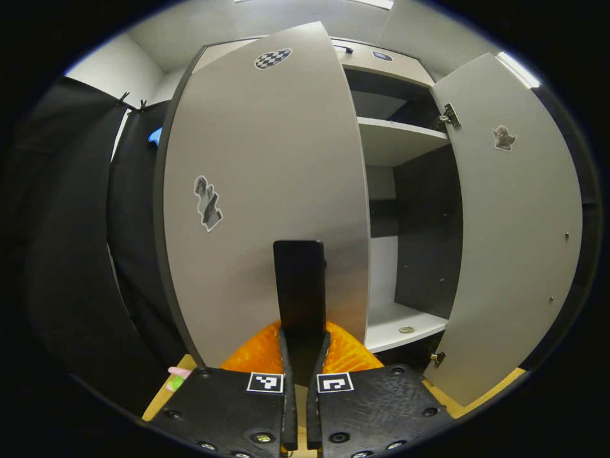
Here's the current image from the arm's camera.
the spot at pixel (x=237, y=365) vs the spot at pixel (x=134, y=250) farther = The spot at pixel (x=134, y=250).
Distance (the spot at pixel (x=280, y=273), the spot at pixel (x=315, y=254)) = 0.9 inches.
far object the spot at pixel (x=315, y=254) vs the spot at pixel (x=158, y=310) = The spot at pixel (x=158, y=310).
range to the spot at pixel (x=140, y=219) = 20.1 inches.
camera-to-spot at pixel (x=280, y=273) distance = 4.5 inches.
distance camera to the spot at pixel (x=300, y=341) = 4.2 inches.
